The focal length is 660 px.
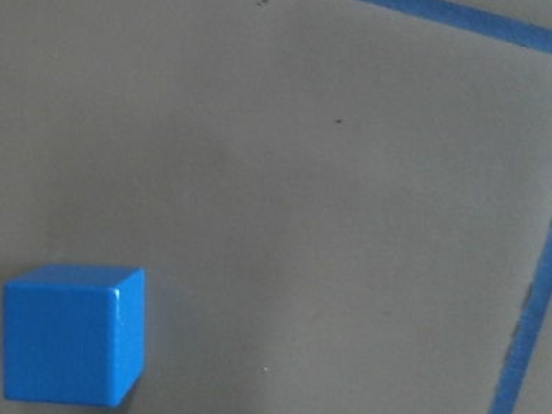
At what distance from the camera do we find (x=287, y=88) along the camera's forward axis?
1.006 feet

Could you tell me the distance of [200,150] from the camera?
31.0 cm

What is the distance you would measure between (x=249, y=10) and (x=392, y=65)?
2.80 inches

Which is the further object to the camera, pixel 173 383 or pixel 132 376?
pixel 173 383

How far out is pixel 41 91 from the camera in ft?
1.019

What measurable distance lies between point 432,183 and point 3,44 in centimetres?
21.5

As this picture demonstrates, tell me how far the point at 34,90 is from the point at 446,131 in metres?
0.196

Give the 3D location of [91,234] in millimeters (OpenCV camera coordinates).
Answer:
(-90, 14, 315)

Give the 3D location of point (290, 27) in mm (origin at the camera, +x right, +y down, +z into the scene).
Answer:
(7, -84, 304)

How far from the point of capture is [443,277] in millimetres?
311

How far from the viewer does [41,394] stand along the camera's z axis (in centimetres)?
26.9

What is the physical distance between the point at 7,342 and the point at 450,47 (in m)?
0.233

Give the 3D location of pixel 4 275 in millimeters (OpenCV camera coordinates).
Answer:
(-134, 34, 318)

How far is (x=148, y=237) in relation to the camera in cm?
31.4

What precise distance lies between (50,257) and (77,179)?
1.62 inches

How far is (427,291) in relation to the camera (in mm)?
311

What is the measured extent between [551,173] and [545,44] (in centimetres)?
5.8

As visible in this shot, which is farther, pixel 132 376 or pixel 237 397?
pixel 237 397

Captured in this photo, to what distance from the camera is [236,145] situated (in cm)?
30.9

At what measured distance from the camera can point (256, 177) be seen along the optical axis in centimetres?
31.0
